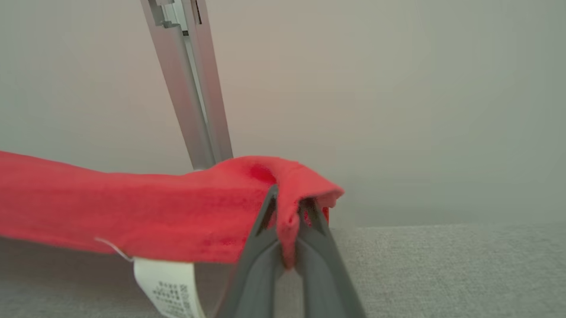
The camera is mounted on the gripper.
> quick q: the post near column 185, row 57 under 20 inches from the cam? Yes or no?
Yes
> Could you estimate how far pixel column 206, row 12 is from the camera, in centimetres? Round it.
~37 centimetres
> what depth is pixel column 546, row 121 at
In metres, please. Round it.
~0.42 metres
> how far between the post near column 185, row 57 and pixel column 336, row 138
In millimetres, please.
~246 millimetres
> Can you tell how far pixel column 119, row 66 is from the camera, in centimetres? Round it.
~41 centimetres
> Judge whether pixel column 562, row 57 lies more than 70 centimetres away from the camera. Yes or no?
No
